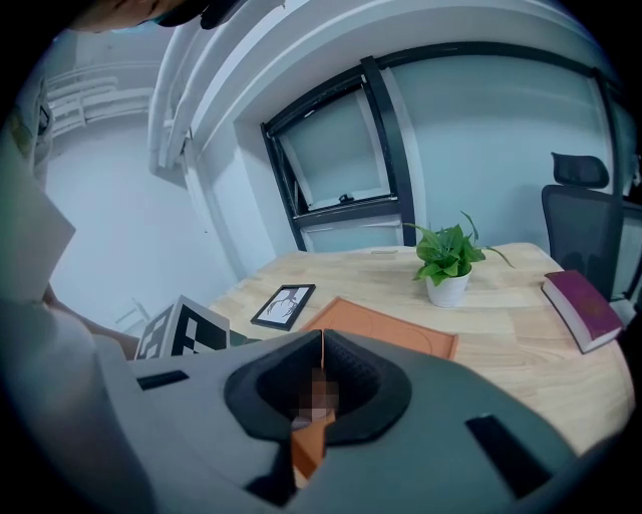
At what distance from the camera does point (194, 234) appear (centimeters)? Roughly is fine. 134 cm
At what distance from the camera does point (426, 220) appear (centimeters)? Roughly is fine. 82 cm
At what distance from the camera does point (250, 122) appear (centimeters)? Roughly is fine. 90 cm
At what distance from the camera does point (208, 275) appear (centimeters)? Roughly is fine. 146 cm
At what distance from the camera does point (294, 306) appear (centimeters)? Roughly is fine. 46 cm
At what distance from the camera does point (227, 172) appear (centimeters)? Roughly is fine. 107 cm
